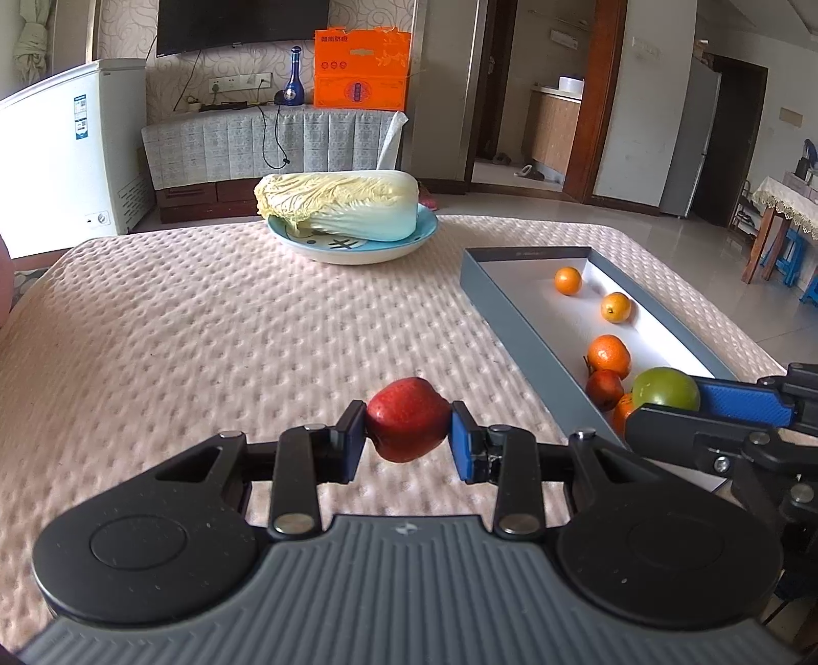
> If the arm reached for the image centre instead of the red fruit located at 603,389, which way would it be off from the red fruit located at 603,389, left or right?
left
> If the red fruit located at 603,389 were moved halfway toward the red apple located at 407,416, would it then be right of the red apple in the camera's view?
yes
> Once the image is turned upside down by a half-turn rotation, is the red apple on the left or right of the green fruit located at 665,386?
right
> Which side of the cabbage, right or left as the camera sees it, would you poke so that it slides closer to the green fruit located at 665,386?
left
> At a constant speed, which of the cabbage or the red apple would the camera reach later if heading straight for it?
the cabbage
